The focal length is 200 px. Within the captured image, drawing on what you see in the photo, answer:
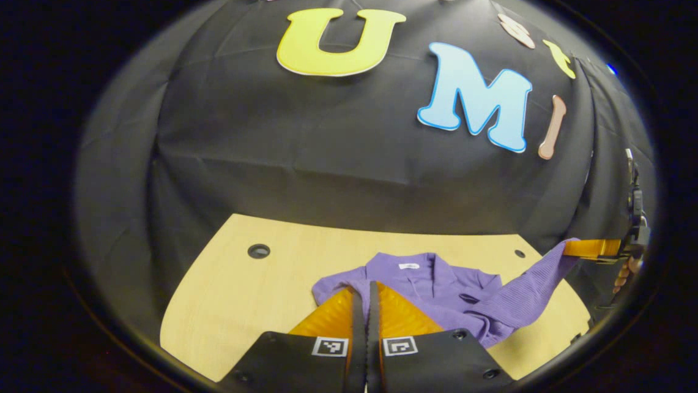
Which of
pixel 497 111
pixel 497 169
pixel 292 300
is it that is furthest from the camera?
pixel 497 169

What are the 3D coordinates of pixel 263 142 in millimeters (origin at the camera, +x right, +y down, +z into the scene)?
(-255, -179, 524)

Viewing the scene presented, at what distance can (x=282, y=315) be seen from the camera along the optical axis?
0.303 m

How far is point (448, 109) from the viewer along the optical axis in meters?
0.442

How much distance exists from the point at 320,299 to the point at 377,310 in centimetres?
31.2

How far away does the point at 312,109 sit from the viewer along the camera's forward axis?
484 millimetres

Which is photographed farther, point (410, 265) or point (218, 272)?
point (410, 265)

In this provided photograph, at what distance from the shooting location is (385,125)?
19.94 inches

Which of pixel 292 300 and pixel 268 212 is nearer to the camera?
pixel 292 300

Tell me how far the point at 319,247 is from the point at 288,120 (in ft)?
1.371

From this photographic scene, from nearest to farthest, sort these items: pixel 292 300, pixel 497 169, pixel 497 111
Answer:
pixel 292 300, pixel 497 111, pixel 497 169

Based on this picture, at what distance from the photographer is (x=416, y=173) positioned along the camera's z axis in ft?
1.810

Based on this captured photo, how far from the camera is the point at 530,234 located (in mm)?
682

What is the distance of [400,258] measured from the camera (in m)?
0.513

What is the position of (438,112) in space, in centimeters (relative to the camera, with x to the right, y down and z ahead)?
(24.2, -26.4, 45.5)

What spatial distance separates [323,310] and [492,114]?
664 millimetres

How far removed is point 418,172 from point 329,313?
52.6 centimetres

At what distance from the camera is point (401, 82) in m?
0.443

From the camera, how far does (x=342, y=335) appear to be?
76 mm

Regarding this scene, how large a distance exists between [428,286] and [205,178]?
814 mm

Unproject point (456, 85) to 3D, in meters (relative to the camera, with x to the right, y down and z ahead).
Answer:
(0.293, -0.357, 0.402)

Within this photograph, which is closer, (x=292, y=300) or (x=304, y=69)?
(x=292, y=300)

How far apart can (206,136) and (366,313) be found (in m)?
0.715
